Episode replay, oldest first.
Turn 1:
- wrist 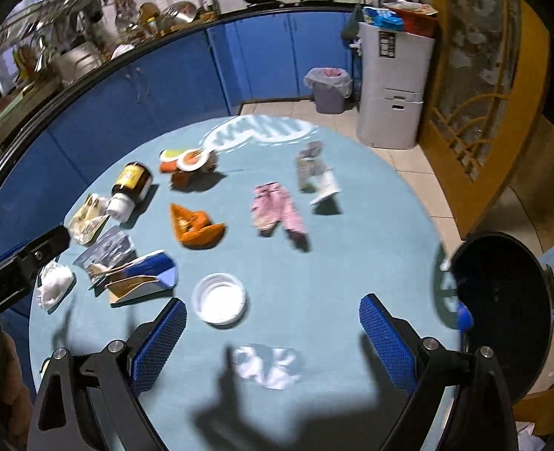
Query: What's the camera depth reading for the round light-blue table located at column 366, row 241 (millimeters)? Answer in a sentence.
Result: The depth of the round light-blue table located at column 366, row 241 is 185 millimetres.
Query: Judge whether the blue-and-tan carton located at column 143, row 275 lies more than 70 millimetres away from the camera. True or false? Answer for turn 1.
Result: true
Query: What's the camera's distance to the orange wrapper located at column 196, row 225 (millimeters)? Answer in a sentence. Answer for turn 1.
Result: The orange wrapper located at column 196, row 225 is at a depth of 194 millimetres.
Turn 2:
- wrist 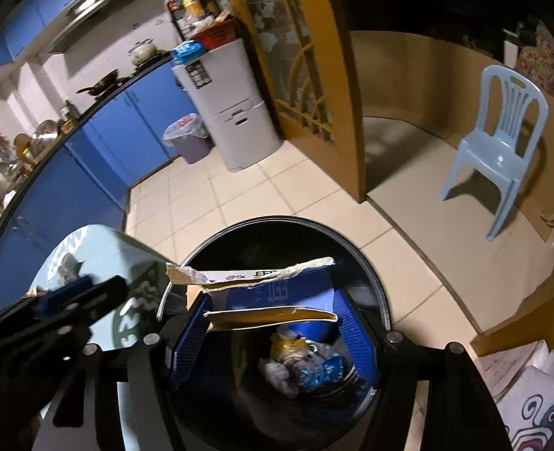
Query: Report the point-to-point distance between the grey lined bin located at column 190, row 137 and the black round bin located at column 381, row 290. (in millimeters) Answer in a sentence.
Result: distance from the grey lined bin located at column 190, row 137 to the black round bin located at column 381, row 290 is roughly 1534 millimetres
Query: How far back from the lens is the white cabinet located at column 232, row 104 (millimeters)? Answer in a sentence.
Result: The white cabinet located at column 232, row 104 is at a depth of 1008 millimetres.
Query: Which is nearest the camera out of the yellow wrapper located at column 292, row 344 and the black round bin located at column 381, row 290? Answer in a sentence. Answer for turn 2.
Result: Comparing the yellow wrapper located at column 292, row 344 and the black round bin located at column 381, row 290, the smaller distance from the camera belongs to the black round bin.
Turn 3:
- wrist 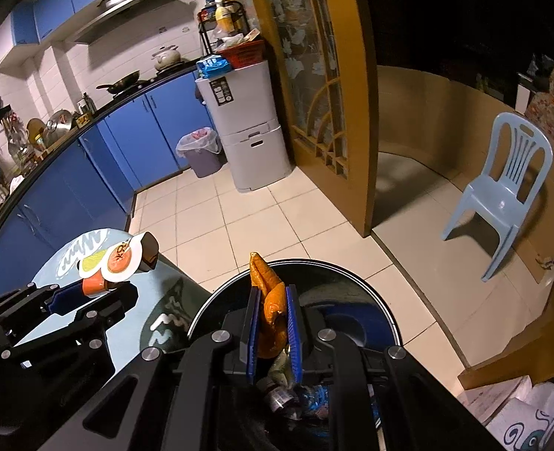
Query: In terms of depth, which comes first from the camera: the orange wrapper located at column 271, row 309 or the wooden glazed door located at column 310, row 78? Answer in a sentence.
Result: The nearer to the camera, of the orange wrapper located at column 271, row 309 and the wooden glazed door located at column 310, row 78, is the orange wrapper.
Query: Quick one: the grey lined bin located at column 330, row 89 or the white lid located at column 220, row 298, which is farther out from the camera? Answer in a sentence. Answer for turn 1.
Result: Seen from the camera, of the white lid located at column 220, row 298 and the grey lined bin located at column 330, row 89 the further one is the grey lined bin.
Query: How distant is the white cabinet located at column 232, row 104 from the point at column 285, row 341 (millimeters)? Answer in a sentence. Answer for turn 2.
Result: The direct distance between the point at column 285, row 341 and the white cabinet located at column 232, row 104 works out to 1058 millimetres.
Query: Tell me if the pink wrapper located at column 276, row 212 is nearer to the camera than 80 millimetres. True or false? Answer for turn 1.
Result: false
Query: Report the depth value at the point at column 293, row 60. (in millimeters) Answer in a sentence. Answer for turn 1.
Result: The point at column 293, row 60 sits 1310 millimetres from the camera.
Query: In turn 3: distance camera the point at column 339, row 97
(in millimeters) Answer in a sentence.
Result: The estimated depth of the point at column 339, row 97 from the camera is 646 millimetres.
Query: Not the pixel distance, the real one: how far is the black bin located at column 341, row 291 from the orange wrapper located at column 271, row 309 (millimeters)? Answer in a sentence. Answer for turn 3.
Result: Between the black bin located at column 341, row 291 and the orange wrapper located at column 271, row 309, the distance is 152 millimetres.
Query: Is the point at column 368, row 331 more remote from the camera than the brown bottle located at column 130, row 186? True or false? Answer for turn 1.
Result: false
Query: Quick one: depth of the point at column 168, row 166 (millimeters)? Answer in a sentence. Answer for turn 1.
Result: The point at column 168, row 166 lies at roughly 229 millimetres from the camera.
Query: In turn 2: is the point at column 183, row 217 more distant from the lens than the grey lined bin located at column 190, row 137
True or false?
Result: false
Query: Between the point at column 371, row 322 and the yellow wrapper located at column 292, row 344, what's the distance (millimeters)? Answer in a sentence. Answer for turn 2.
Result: A string stretched from the point at column 371, row 322 to the yellow wrapper located at column 292, row 344 would measure 312 millimetres.
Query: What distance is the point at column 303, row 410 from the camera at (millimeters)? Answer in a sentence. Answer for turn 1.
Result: The point at column 303, row 410 has a depth from the camera of 115 millimetres.
